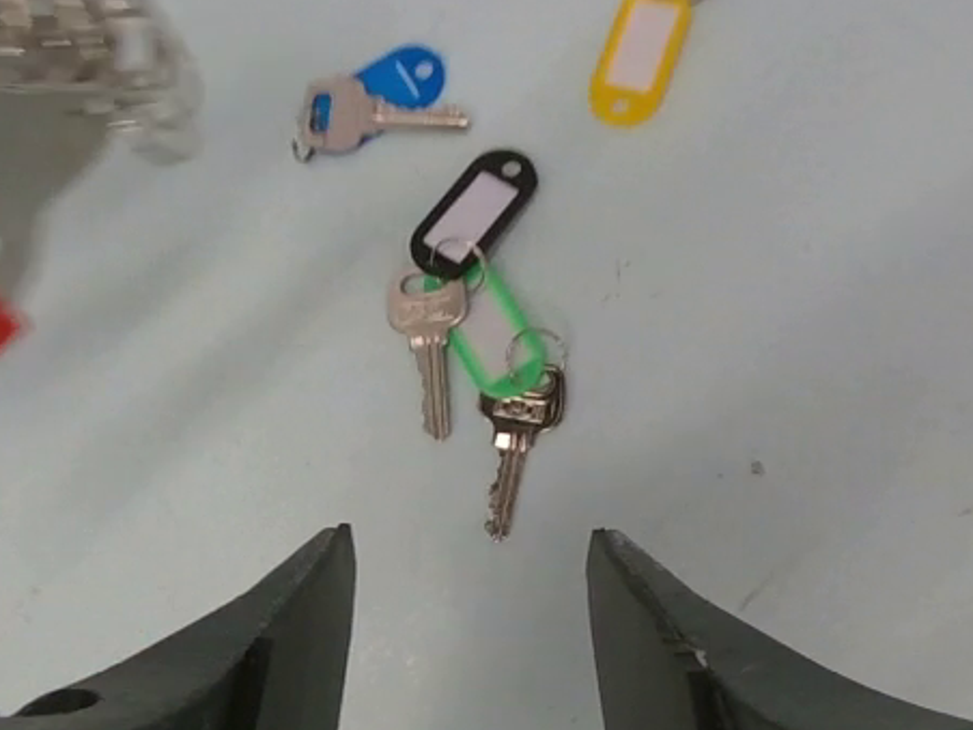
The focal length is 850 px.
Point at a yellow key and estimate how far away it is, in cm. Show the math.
Position in the image: (644, 39)
Endpoints: (606, 42), (675, 66)
Span in the image = sqrt((675 - 606)^2 + (66 - 42)^2) = 73 px
True span: about 2.3 cm
Depth = focal length * true span / span in the image = 850 * 2.3 / 73 = 26.8 cm
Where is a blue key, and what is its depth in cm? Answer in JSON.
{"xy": [382, 102], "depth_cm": 26.3}
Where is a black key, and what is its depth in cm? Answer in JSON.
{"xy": [472, 207], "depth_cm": 25.3}
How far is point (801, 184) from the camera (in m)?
0.249
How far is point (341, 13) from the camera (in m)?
0.273
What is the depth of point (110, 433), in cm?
25.9
